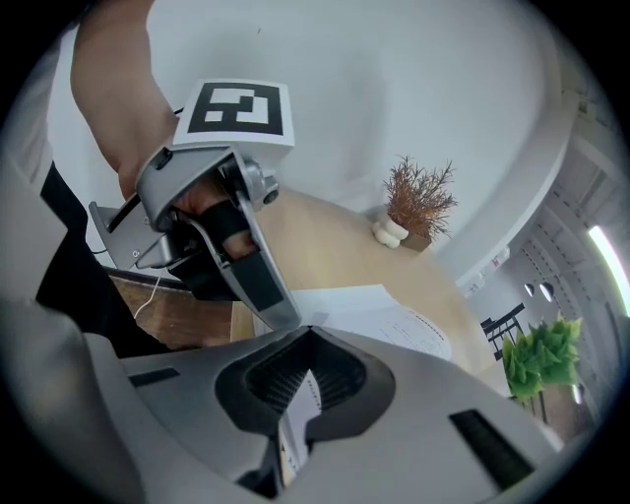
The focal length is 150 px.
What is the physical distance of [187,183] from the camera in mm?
67

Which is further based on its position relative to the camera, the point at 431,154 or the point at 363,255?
the point at 431,154

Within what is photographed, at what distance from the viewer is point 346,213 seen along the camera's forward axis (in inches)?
19.94

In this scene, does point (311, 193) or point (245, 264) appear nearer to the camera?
point (245, 264)

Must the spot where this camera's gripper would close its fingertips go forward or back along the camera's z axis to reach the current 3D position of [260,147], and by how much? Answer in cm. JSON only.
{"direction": "back", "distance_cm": 2.4}

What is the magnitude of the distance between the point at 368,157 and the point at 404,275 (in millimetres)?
387

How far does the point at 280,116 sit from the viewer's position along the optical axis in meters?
0.08

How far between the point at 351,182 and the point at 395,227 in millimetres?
219

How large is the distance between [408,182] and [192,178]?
455 mm

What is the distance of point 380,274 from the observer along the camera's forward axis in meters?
0.33

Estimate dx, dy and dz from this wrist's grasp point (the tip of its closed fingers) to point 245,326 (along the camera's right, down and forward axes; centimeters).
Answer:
(-6.5, 2.4, 3.5)

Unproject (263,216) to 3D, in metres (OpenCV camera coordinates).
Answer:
(-0.103, -0.077, 0.292)

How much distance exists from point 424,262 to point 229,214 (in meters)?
0.71

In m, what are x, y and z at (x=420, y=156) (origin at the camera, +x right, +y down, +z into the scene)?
(0.406, -0.370, 0.431)

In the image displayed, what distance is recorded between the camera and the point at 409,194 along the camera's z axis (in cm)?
34.5

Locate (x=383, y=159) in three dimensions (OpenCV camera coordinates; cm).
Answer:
(24.0, -32.3, 43.5)

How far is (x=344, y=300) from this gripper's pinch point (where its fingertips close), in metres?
0.13

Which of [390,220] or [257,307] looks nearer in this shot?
[257,307]

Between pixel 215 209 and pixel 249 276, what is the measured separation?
0.05m

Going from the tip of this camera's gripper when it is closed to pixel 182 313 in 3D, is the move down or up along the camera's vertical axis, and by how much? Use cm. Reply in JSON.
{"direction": "down", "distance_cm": 25.3}

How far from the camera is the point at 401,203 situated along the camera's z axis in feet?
1.20

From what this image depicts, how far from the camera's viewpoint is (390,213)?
411 millimetres

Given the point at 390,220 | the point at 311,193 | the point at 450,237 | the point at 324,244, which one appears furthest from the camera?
the point at 450,237

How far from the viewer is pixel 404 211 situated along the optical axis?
371 millimetres

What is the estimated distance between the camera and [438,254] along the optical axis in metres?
1.04

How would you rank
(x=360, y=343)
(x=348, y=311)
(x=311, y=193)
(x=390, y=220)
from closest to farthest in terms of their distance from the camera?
(x=360, y=343) → (x=348, y=311) → (x=390, y=220) → (x=311, y=193)

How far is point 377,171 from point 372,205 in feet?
0.46
